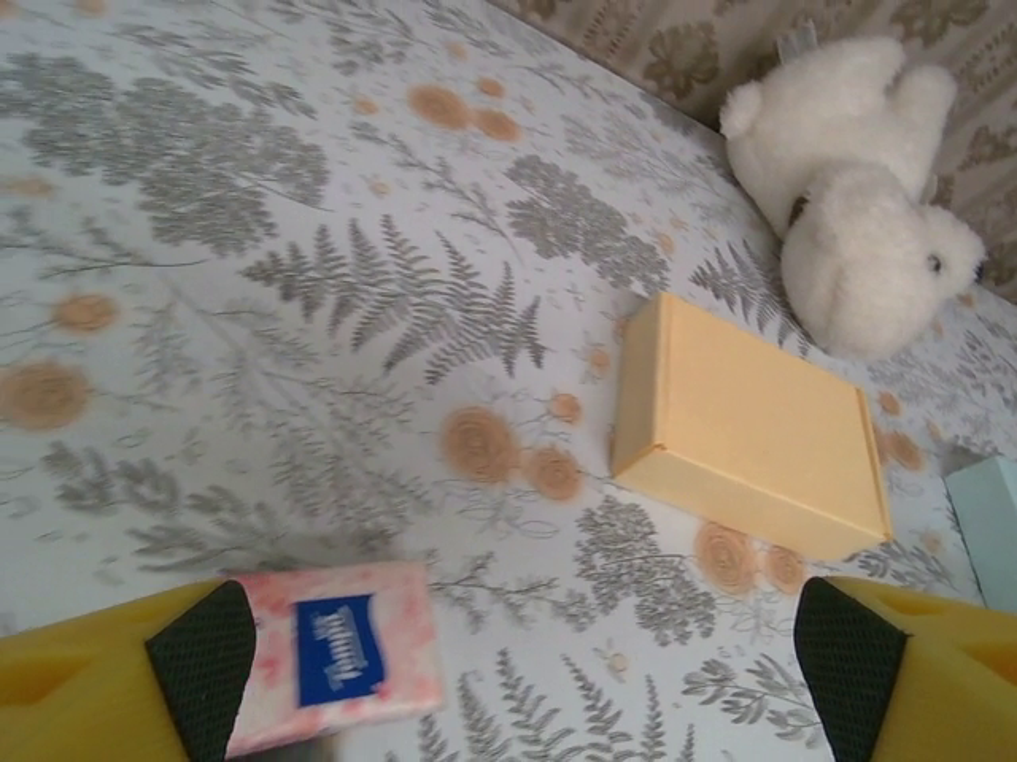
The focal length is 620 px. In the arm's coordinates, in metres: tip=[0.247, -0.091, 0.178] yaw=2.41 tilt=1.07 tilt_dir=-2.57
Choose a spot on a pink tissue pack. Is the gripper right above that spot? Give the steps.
Pink tissue pack: pixel (326, 654)
Where the gripper would land: (338, 691)
Offset right in the image ≈ -0.005 m
Offset up in the image ≈ 0.012 m
Image right, in the arm's axes = (cos(yaw), sin(yaw)) = (cos(2.41), sin(2.41)) = (-0.744, 0.668)
Image up, in the arm's axes = (-sin(yaw), cos(yaw)) = (-0.668, -0.744)
Move = offset right × image right + offset up × image up = -0.005 × (-0.744, 0.668) + 0.012 × (-0.668, -0.744) = (-0.004, -0.012) m
Target = tip + move = (0.247, -0.091) + (-0.004, -0.012) = (0.243, -0.103) m
Length of the move = √((-0.004)² + (-0.012)²) = 0.013 m
Lined up (within 0.02 m)? 0.013 < 0.02, so yes
